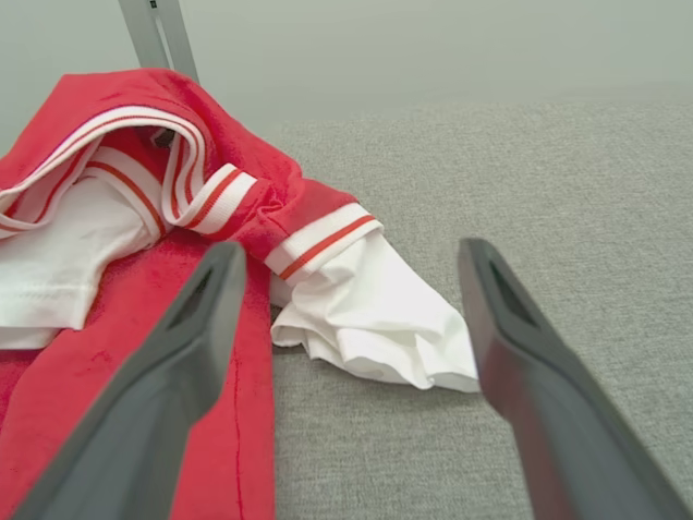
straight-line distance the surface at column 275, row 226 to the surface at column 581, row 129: 0.276 meters
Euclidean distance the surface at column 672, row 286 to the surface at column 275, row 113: 0.646 meters
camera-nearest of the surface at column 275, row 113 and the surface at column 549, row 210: the surface at column 549, row 210
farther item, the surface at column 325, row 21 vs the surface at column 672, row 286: the surface at column 325, row 21
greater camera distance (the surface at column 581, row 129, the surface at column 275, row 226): the surface at column 581, row 129
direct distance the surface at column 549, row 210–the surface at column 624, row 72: 0.627 meters
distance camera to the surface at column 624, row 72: 0.789 meters
